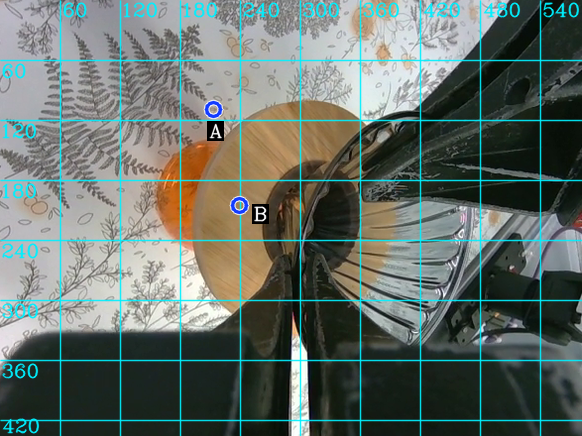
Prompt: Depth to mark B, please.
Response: In this image, the depth of mark B is roughly 173 mm.

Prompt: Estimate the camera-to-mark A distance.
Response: The z-distance from the camera to mark A is 305 mm.

